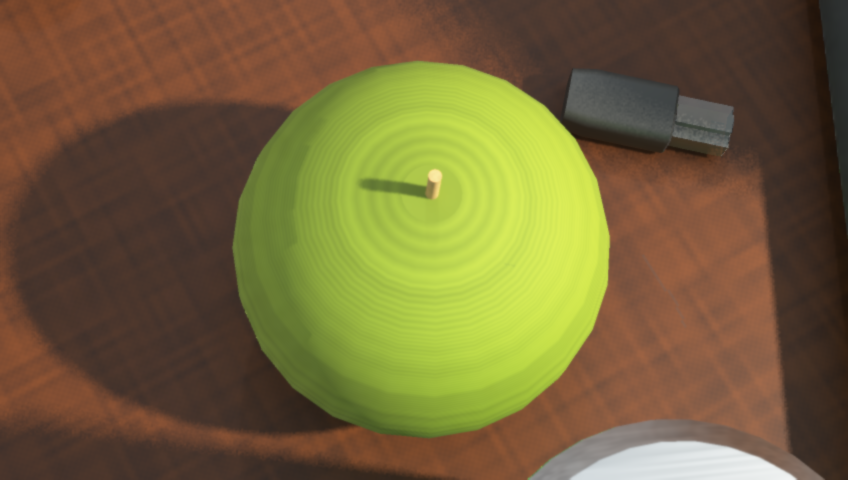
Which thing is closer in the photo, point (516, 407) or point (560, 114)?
point (516, 407)

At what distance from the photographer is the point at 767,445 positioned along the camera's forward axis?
0.660 feet

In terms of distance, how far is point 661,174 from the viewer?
13.42 inches

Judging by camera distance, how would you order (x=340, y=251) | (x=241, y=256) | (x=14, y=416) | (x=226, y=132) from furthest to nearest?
(x=226, y=132), (x=14, y=416), (x=241, y=256), (x=340, y=251)

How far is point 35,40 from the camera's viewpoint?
342mm

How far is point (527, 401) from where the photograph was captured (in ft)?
0.91

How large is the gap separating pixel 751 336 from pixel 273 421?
4.79 inches

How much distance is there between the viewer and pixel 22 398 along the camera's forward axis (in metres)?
0.32

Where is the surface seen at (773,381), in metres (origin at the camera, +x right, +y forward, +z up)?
(0.088, 0.326, -0.035)

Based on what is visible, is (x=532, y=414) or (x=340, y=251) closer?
(x=340, y=251)

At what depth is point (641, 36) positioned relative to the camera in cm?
35.2

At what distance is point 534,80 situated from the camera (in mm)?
347

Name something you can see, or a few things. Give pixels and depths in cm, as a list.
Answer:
- plug (643, 114): 33.2 cm

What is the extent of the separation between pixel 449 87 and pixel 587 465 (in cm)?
10.0

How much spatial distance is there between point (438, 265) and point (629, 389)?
0.09 metres

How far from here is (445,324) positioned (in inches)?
9.99

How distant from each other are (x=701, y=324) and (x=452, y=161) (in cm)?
10.4

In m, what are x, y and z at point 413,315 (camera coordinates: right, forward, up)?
(-0.002, 0.253, -0.015)
